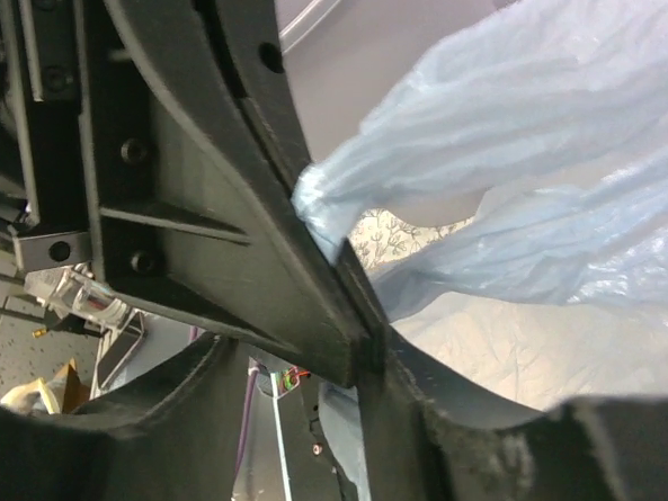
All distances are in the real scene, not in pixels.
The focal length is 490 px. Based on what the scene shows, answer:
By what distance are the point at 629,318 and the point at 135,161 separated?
0.358 metres

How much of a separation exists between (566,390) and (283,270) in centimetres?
33.3

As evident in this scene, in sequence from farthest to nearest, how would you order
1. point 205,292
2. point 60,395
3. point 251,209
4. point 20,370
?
point 20,370
point 60,395
point 205,292
point 251,209

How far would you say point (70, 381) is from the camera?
1815 mm

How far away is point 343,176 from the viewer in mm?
106

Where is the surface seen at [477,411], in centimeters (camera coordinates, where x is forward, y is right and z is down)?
(7.0, 2.0, 2.3)

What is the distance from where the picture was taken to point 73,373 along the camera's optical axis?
1868mm

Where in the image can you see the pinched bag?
(554, 149)

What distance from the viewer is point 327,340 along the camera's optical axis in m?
0.093

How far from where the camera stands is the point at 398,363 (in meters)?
0.096

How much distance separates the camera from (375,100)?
375 mm

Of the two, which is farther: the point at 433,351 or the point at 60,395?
the point at 60,395

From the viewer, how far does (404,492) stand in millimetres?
71

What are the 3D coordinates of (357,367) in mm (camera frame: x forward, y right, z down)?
(95, 4, 23)

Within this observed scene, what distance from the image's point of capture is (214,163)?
102 mm

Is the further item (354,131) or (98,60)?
(354,131)

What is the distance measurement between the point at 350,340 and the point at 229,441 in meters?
0.037
